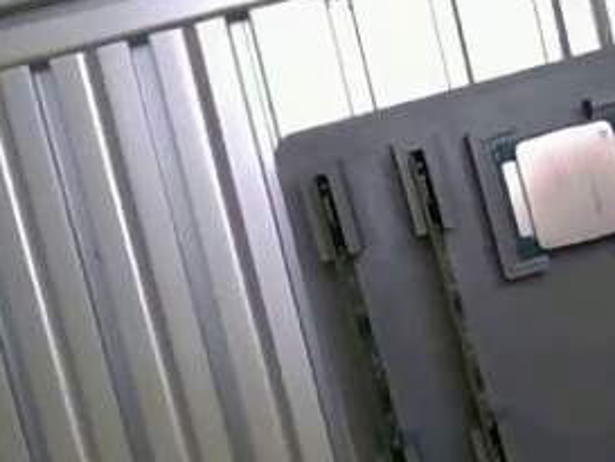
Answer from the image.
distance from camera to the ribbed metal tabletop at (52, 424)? about 36.0 centimetres
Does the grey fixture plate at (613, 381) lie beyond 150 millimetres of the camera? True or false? true
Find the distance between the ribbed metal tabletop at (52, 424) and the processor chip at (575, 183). about 22.5 centimetres
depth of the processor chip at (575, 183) about 32.1 centimetres
